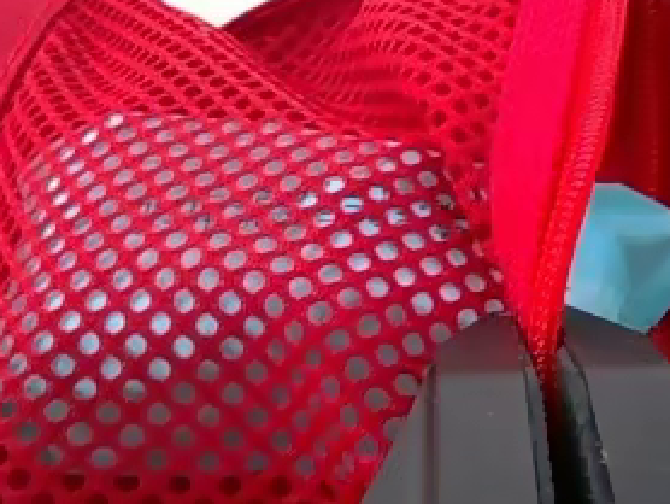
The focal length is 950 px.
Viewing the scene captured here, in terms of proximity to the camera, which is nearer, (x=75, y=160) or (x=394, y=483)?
(x=394, y=483)

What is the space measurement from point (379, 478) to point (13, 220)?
8.4cm

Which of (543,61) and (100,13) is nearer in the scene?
(543,61)

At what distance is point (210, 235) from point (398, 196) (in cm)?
2.3

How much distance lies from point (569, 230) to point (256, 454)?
4.2 cm

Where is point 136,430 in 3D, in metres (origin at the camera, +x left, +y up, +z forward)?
(0.022, -0.020, 0.107)

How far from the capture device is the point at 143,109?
139mm

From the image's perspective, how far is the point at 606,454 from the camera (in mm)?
66

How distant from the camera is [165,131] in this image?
130 millimetres

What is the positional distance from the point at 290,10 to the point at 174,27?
21 millimetres

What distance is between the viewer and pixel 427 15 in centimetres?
13.6

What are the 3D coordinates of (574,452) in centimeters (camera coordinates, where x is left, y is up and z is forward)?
(-1.8, -1.5, 7.0)

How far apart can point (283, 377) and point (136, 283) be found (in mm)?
21

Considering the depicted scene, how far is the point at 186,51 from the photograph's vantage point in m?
0.150

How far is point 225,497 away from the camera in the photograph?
4.13 inches

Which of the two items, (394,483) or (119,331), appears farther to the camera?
(119,331)

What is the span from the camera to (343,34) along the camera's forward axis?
15.3 centimetres

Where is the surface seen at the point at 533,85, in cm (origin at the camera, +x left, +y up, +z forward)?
(-2.5, 2.1, 11.8)

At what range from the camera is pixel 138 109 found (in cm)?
13.9

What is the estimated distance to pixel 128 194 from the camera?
0.123m

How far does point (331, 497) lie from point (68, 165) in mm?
59

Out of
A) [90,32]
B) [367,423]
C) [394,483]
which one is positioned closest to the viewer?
[394,483]

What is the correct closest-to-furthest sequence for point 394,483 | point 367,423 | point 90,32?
1. point 394,483
2. point 367,423
3. point 90,32
